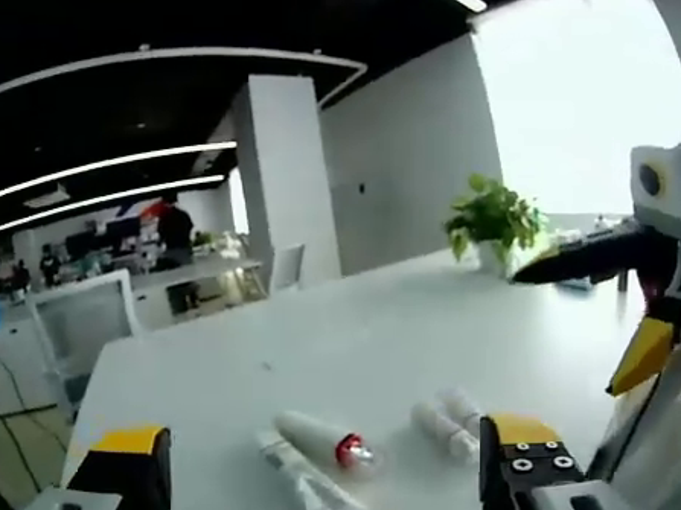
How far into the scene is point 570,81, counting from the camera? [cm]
Point 570,81 is at a depth of 170.1 cm.

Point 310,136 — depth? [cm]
The depth of point 310,136 is 313.7 cm.

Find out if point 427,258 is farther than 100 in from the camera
nope

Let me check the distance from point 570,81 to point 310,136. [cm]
distance from point 570,81 to point 310,136 is roughly 248.7 cm

